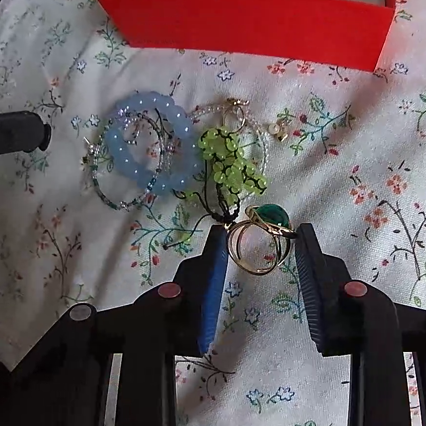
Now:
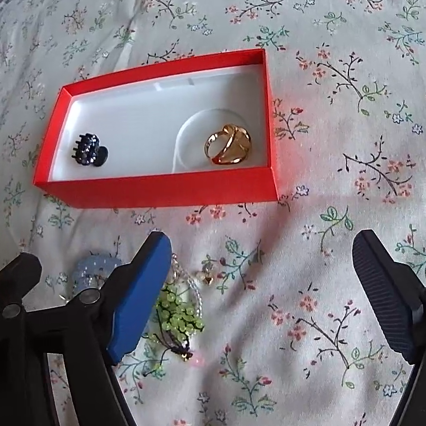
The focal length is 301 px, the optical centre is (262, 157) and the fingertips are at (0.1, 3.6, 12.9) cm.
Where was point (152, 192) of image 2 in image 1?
[241, 22]
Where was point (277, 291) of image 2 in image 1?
[363, 163]
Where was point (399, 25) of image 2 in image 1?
out of view
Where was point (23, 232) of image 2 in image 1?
[58, 71]
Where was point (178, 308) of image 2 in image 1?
[237, 161]
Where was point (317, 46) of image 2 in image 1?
out of view
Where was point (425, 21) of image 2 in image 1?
out of view
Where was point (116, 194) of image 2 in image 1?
[194, 24]
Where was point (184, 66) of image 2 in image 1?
out of view
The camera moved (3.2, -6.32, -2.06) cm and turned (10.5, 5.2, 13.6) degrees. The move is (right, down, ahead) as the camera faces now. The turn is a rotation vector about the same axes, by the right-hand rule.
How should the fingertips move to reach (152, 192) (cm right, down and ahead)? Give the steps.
In image 1: (241, 22)
Lens distortion: too large to triangulate
Depth by eye: about 18.5 cm
Right of the camera: about -7.1 cm
Down from the camera: about 2.3 cm
Offset = (right, down, depth) - fingertips = (-7.1, 2.3, 18.5) - (0.1, 3.6, 12.9) = (-7.2, -1.3, 5.6) cm
Would the fingertips close on that exact spot? no
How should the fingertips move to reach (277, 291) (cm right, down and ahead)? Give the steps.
In image 1: (363, 163)
Lens distortion: too large to triangulate
Depth by eye: about 17.3 cm
Right of the camera: about 0.9 cm
Down from the camera: about 8.3 cm
Offset = (right, down, depth) - fingertips = (0.9, 8.3, 17.3) - (0.1, 3.6, 12.9) = (0.8, 4.7, 4.4) cm
Would the fingertips close on that exact spot? no
